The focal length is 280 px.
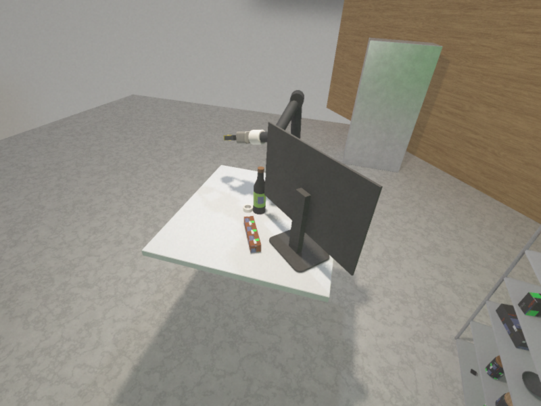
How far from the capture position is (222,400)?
4.970 feet

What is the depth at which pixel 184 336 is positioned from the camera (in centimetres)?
179.3

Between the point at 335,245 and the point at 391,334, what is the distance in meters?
1.34

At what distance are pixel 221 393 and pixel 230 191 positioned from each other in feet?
3.62

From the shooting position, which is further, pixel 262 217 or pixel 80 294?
pixel 80 294

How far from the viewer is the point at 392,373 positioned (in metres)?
1.68

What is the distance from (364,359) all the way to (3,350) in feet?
7.07

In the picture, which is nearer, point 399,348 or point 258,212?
point 258,212

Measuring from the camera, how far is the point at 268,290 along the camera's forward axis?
2124 millimetres

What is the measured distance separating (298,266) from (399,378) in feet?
3.89

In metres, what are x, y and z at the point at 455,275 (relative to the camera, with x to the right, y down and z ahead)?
(1.546, 0.608, 2.358)

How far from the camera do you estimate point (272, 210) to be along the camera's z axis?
53.72 inches

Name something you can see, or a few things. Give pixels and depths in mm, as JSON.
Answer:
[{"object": "monitor", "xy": [319, 203], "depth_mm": 951}, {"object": "bottle", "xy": [259, 193], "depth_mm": 1265}, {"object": "box", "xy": [252, 234], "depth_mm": 1158}]

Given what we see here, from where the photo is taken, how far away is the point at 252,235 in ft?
3.78

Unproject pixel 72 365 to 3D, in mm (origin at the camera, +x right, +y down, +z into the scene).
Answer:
(-1138, 928, 1617)

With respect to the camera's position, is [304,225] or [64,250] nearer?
[304,225]

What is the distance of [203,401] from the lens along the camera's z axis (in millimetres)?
1505

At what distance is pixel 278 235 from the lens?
1204 millimetres
